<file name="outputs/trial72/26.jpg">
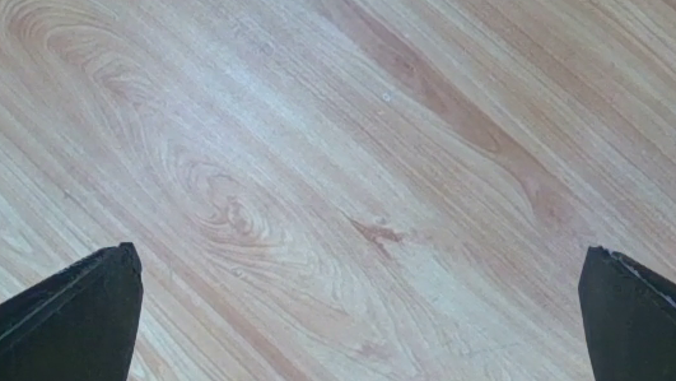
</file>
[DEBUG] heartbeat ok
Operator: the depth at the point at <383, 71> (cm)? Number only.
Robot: 34.9
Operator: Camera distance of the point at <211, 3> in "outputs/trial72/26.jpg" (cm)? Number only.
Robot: 36.0
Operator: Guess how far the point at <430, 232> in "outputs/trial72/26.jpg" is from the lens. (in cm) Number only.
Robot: 35.7
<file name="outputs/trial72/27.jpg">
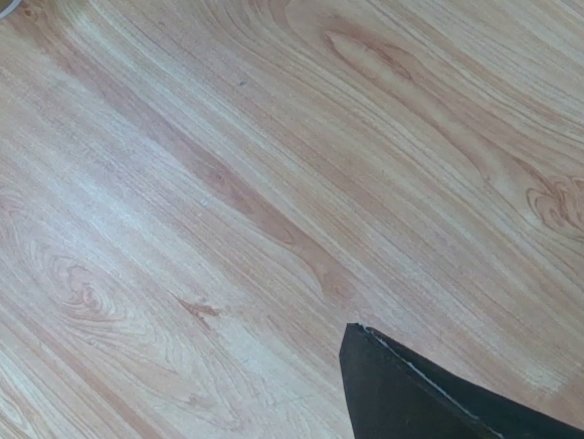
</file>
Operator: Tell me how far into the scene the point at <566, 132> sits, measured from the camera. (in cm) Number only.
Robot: 34.3
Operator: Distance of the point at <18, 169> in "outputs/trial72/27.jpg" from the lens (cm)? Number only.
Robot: 35.5
